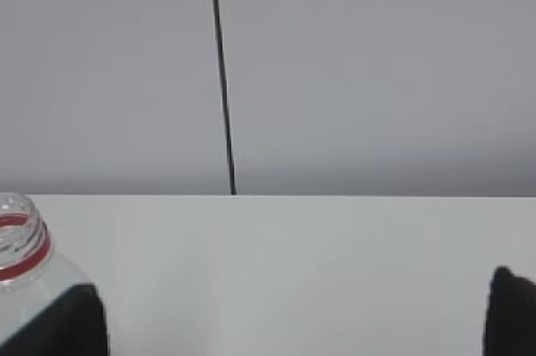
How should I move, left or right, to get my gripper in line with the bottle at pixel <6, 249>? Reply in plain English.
Should be left.

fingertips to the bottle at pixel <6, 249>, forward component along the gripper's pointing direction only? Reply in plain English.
Around 12.2 centimeters forward.

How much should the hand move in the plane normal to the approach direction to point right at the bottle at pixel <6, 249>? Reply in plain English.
Move 9.8 centimeters left and 5.5 centimeters down.

